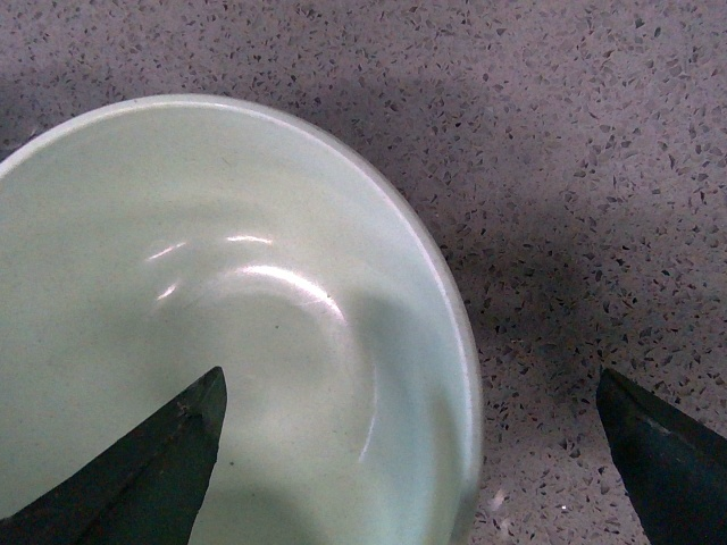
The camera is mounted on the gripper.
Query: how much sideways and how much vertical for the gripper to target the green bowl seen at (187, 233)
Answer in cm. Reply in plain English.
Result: Needs 6.1 centimeters to the left and 1.3 centimeters up to point at the green bowl.
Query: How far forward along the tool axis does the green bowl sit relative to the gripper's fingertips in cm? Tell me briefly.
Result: Approximately 4.9 centimeters.
